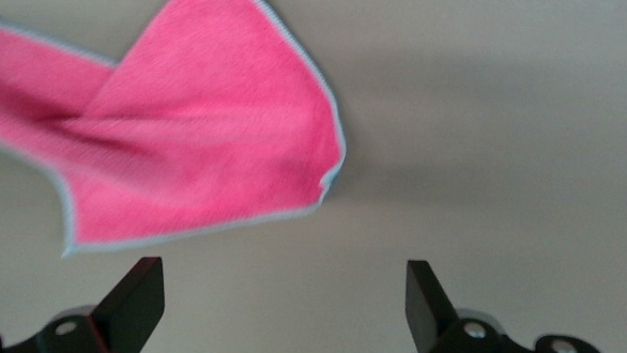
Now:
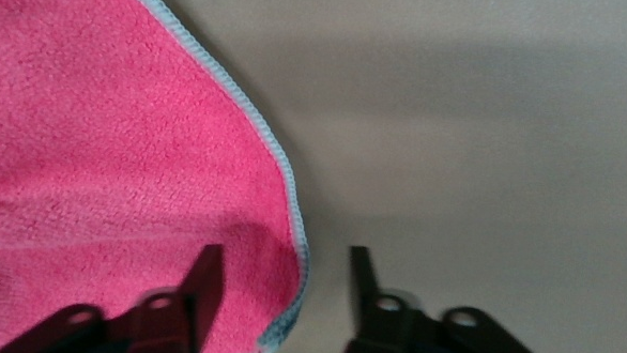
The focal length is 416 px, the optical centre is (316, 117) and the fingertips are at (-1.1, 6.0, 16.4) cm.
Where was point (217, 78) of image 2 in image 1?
[297, 53]
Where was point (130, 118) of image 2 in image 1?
[247, 74]
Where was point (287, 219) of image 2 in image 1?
[331, 130]
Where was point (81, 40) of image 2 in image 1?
[229, 31]
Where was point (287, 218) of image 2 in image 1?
[331, 129]
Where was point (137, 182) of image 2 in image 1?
[249, 109]
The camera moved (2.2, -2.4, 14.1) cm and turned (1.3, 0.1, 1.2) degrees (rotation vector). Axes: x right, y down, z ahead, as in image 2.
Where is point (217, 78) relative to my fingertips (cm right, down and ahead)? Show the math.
Same point in image 1: (297, 53)
Lens distortion: small
Without the rotation = (297, 53) rotated by (-1.3, -0.1, -1.2) degrees = (295, 63)
Disparity in x = 295 - 217 = 78 px
Pixels from centre = 295 - 316 = -21 px
Depth = (focal length * move right - pixels from centre * move ahead) / disparity = (416 * 2.2 - (-21) * 14.1) / 78 = (915.2 - (-296.1)) / 78 = 1211.3 / 78 = 15.5 cm
Right of the camera = (x - centre x) * depth / focal length = (217 - 316) * 15.5 / 416 = -3.7 cm
Down from the camera = (y - centre y) * depth / focal length = (78 - 117) * 15.5 / 416 = -1.5 cm
From the fingertips = (right, down, depth) - fingertips = (-3.7, -1.5, 15.5) - (-1.1, 6.0, 16.4) = (-2.6, -7.5, -0.9) cm
Would closing now pinch that exact spot? no
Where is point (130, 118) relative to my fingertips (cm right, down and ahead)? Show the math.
Same point in image 1: (247, 74)
Lens distortion: small
Without the rotation = (247, 74) rotated by (-1.3, -0.1, -1.2) degrees = (246, 85)
Disparity in x = 246 - 130 = 116 px
Pixels from centre = 246 - 316 = -70 px
Depth = (focal length * move right - pixels from centre * move ahead) / disparity = (416 * 2.2 - (-70) * 14.1) / 116 = (915.2 - (-987)) / 116 = 1902.2 / 116 = 16.4 cm
Right of the camera = (x - centre x) * depth / focal length = (130 - 316) * 16.4 / 416 = -7.3 cm
Down from the camera = (y - centre y) * depth / focal length = (118 - 117) * 16.4 / 416 = 0.0 cm
From the fingertips = (right, down, depth) - fingertips = (-7.3, 0.0, 16.4) - (-1.1, 6.0, 16.4) = (-6.2, -6.0, 0.0) cm
Would closing now pinch that exact spot? no
